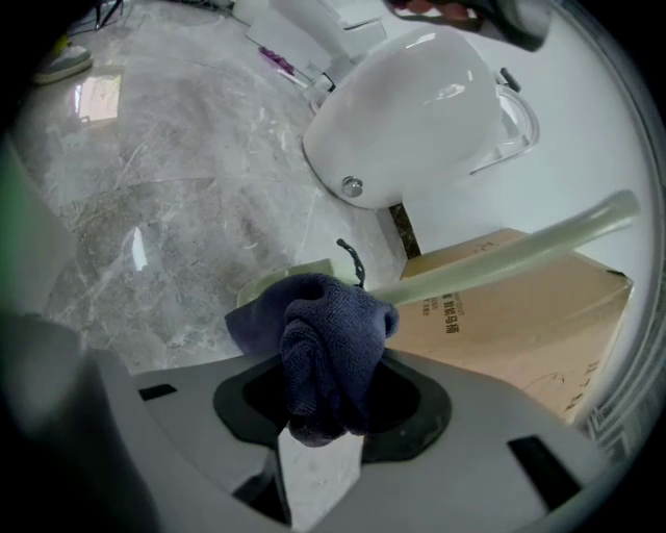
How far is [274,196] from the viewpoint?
0.26m

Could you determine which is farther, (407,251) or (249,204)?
(407,251)

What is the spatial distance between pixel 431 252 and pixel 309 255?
884 mm

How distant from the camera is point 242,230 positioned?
19.8 centimetres

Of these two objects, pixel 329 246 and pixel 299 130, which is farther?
pixel 299 130

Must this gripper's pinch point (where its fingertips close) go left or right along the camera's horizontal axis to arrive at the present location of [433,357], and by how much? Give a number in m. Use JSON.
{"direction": "right", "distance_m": 0.209}

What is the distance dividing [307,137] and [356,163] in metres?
0.16

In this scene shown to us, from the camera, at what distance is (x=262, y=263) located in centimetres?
21.0

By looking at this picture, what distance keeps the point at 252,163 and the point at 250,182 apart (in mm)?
47

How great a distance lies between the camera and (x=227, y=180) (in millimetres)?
191

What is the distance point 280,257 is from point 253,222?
0.220 ft

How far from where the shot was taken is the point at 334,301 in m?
0.08

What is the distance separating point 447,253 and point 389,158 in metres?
0.64

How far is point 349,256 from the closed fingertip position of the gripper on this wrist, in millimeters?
307

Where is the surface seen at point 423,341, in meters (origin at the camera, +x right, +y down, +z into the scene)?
(0.193, 0.161, 0.298)

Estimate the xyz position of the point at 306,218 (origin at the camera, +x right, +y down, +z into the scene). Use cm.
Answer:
(-5.6, -10.1, 30.9)

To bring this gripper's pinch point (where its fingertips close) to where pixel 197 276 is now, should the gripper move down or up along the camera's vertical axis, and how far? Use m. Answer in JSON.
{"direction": "up", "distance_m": 0.044}

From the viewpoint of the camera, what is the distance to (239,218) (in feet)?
0.65

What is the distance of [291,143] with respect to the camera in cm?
33.9

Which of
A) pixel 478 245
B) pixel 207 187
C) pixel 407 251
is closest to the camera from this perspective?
pixel 207 187

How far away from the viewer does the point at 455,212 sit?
75.5 cm

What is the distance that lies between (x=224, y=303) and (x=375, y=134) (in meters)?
0.40

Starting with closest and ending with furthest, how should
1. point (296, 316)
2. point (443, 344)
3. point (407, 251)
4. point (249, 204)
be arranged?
point (296, 316) → point (249, 204) → point (443, 344) → point (407, 251)

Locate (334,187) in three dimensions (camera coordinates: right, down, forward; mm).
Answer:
(1, -215, 398)

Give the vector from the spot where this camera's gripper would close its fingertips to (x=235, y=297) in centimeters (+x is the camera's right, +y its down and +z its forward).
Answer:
(-11.1, -1.8, 6.3)

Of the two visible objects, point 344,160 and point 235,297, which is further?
point 344,160

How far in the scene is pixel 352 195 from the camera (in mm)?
391
